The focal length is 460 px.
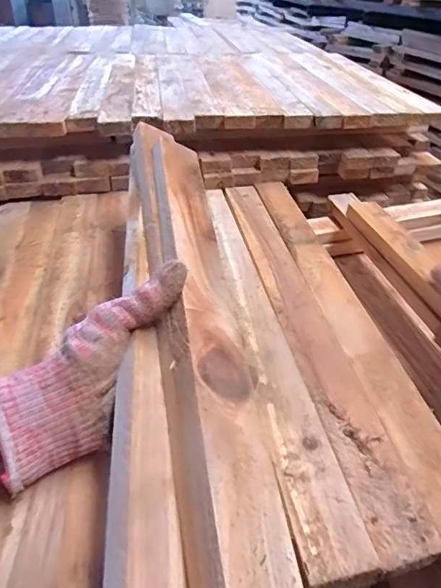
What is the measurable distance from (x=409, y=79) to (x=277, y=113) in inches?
60.97

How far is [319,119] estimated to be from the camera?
0.63 metres

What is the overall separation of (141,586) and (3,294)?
32.9 cm

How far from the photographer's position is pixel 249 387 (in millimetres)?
290

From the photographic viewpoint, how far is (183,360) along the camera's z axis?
292 mm

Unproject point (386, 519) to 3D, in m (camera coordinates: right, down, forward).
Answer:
(0.099, 0.132, 0.280)

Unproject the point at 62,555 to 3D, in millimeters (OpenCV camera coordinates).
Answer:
(-83, 139, 271)

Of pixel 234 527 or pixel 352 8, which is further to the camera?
pixel 352 8

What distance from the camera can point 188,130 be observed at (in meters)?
0.62

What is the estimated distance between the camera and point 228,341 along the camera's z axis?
31.0 centimetres

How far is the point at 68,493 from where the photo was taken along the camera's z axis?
0.984 ft

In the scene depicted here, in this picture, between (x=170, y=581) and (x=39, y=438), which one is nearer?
(x=170, y=581)

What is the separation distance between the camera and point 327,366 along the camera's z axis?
376 millimetres

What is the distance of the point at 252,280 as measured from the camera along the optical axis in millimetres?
473

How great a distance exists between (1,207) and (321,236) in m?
0.42

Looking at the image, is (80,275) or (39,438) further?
(80,275)

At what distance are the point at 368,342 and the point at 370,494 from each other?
0.14 m

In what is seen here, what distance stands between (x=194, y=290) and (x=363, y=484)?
0.17 metres

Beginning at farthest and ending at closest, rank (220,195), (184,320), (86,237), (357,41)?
1. (357,41)
2. (220,195)
3. (86,237)
4. (184,320)

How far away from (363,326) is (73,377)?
250 mm

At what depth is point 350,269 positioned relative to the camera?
2.050ft

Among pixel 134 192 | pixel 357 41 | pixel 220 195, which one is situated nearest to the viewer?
pixel 134 192

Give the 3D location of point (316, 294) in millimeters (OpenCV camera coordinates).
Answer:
(96, -1, 453)
